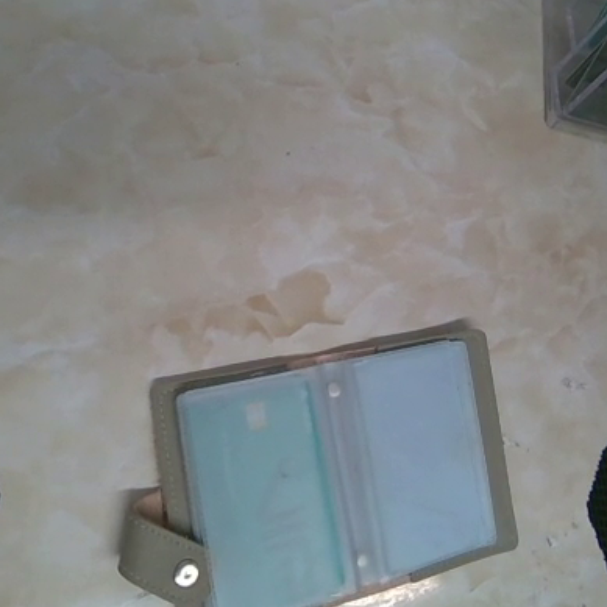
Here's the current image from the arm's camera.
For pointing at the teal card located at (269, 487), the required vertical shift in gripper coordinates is down.
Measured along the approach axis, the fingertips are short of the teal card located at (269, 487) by 11.1 centimeters.
